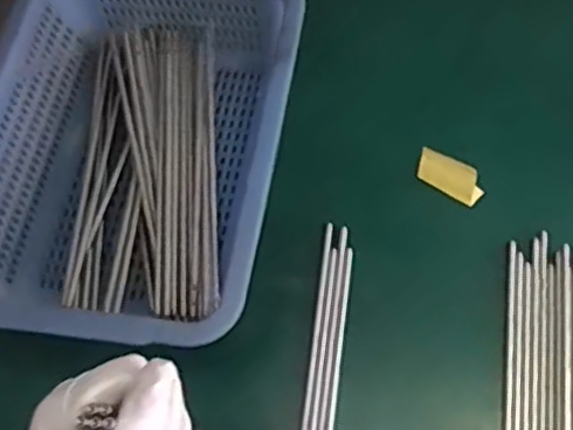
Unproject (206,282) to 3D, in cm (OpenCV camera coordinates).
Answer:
(-5.7, 4.8, 57.5)

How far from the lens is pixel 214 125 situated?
25.74 inches

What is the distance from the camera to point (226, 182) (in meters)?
0.642

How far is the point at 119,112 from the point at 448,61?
0.299 m

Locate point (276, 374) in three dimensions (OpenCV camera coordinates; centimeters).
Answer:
(-0.6, 11.7, 58.0)

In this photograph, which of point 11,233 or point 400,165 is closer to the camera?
point 11,233

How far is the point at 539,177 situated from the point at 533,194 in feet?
0.057

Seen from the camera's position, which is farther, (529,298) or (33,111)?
(33,111)

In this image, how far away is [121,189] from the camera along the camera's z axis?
24.91 inches

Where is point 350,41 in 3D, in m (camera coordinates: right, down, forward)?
(0.059, -0.160, 0.692)

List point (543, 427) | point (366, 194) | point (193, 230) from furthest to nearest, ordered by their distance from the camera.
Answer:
point (366, 194) > point (193, 230) > point (543, 427)

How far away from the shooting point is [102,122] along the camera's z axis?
65.5 cm

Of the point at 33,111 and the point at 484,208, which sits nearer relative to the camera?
the point at 33,111

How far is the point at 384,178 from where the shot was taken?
68.2 centimetres

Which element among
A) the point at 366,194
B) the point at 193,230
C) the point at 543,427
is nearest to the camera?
the point at 543,427

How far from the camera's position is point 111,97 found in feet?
2.183

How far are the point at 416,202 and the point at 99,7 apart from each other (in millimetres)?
323

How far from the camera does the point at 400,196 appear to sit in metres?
0.684

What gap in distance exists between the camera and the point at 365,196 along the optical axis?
2.196 feet

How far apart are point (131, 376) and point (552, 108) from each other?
1.650ft

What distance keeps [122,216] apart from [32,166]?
0.267ft

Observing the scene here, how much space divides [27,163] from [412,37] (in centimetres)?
34.8

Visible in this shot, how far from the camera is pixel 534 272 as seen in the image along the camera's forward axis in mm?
570
